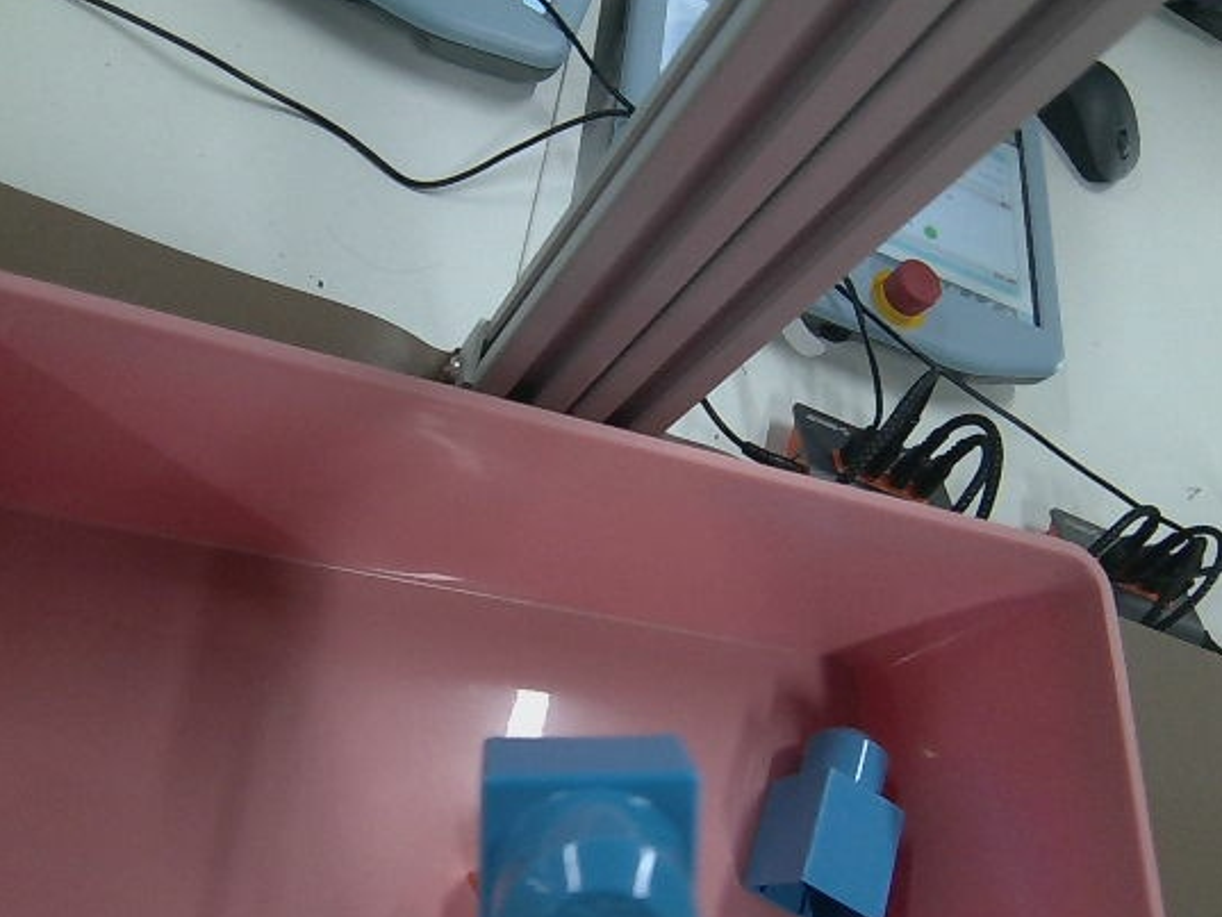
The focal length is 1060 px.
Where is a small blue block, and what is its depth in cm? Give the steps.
Position in the image: (827, 838)
Edges: (766, 811), (897, 840)
Size in the image = √((897 - 766)² + (840 - 811)²) = 134 px
Real size ≈ 4.1 cm
Depth = focal length · real size / size in the image = 1060 · 4.1 / 134 = 32.4 cm
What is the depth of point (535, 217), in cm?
55.2
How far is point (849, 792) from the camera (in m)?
0.33
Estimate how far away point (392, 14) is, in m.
0.54
